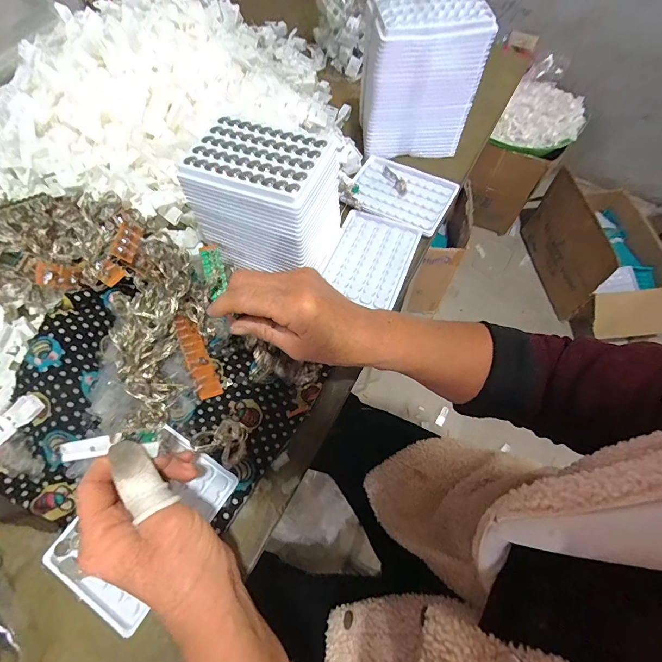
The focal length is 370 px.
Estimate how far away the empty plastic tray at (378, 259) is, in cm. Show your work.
Opposite edges: (387, 218), (355, 302)
True size ≈ 10.7 cm
Apparent size = √((387 - 355)² + (302 - 218)²) = 90 px
Distance = focal length · true size / apparent size = 370 · 10.7 / 90 = 44.0 cm
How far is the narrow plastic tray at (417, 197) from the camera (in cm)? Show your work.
Opposite edges: (356, 174), (447, 212)
True size ≈ 12.9 cm
Apparent size = √((447 - 356)² + (212 - 174)²) = 99 px
Distance = focal length · true size / apparent size = 370 · 12.9 / 99 = 48.2 cm
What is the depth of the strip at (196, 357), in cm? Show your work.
Opposite edges: (179, 314), (212, 397)
True size ≈ 9.0 cm
Apparent size = √((212 - 179)² + (397 - 314)²) = 89 px
Distance = focal length · true size / apparent size = 370 · 9.0 / 89 = 37.4 cm
